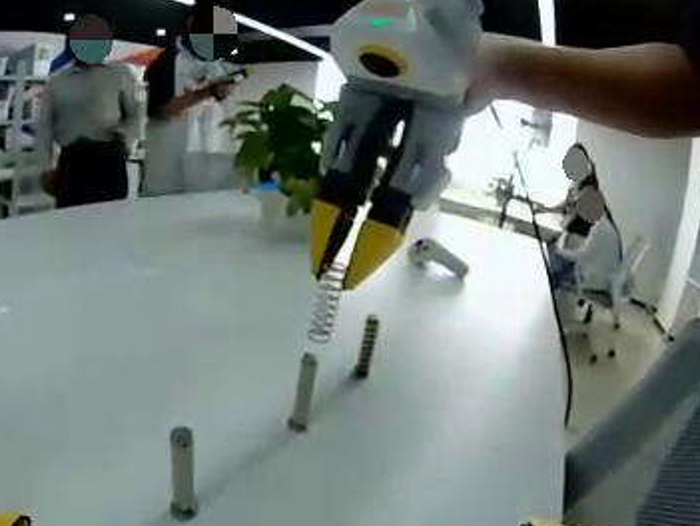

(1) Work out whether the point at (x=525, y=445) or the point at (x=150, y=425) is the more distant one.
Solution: point at (x=525, y=445)
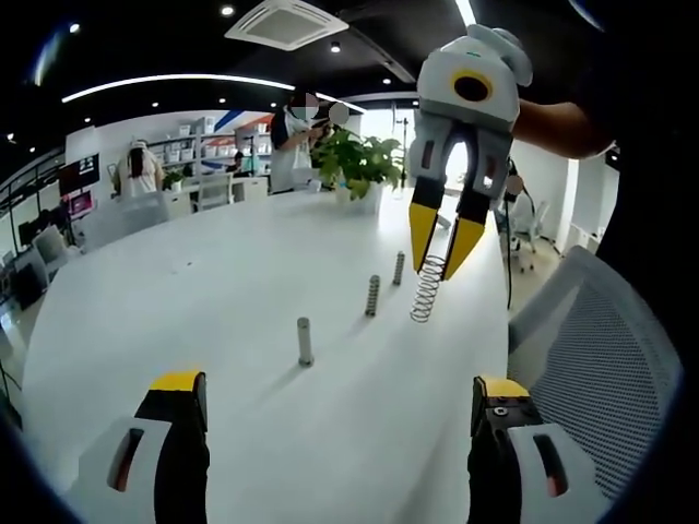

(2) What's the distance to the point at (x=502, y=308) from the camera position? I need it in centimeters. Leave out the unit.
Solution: 32.1
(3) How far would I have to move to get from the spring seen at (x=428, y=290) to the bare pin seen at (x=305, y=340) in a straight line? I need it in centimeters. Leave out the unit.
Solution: 12.0
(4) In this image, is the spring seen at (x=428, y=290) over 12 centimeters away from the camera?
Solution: yep
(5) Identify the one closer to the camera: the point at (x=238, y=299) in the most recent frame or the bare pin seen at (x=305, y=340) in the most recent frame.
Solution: bare pin seen at (x=305, y=340) in the most recent frame
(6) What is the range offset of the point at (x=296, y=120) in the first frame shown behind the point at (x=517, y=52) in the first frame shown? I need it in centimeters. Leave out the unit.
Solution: 52.2
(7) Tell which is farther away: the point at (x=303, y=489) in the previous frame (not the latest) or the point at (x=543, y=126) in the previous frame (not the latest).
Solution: point at (x=543, y=126) in the previous frame (not the latest)
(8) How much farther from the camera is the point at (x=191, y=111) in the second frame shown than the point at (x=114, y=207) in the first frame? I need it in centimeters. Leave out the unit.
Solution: 192.0
